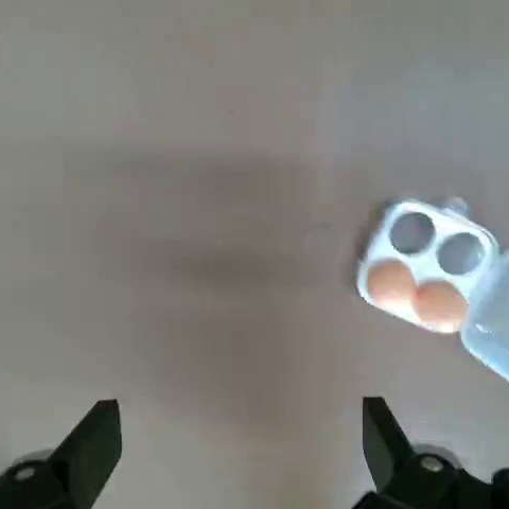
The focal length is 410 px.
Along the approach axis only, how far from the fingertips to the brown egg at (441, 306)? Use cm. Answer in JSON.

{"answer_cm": 20.8}

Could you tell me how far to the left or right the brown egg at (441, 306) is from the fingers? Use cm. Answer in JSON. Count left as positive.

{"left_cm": -16.2}

